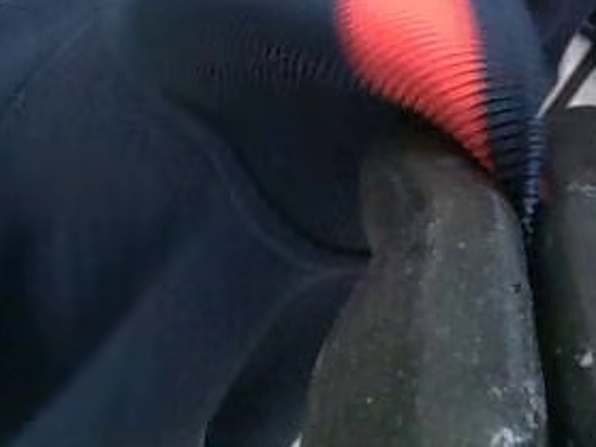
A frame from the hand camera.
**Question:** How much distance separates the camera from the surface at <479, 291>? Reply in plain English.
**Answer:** I'd say 2.4 inches.

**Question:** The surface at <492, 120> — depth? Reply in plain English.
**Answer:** Somewhere near 3.0 inches.

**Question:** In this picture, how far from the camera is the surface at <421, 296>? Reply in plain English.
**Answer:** About 2.4 inches from the camera.

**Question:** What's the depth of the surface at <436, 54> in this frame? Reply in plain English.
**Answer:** That's 3.1 inches.

